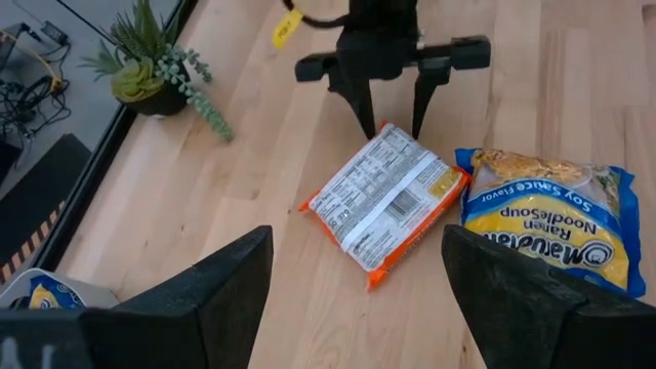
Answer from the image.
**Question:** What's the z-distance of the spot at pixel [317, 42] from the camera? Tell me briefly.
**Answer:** Measured from the camera, the spot at pixel [317, 42] is 18.2 inches away.

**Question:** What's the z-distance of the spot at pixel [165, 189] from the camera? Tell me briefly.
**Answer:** Measured from the camera, the spot at pixel [165, 189] is 16.8 inches away.

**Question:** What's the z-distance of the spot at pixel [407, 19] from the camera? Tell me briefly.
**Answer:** Measured from the camera, the spot at pixel [407, 19] is 10.5 inches away.

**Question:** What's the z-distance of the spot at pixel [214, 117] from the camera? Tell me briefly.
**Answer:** Measured from the camera, the spot at pixel [214, 117] is 17.4 inches away.

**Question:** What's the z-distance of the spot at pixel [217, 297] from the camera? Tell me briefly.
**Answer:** Measured from the camera, the spot at pixel [217, 297] is 2.6 inches away.

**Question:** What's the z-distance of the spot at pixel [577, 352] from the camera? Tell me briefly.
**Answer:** Measured from the camera, the spot at pixel [577, 352] is 2.2 inches away.

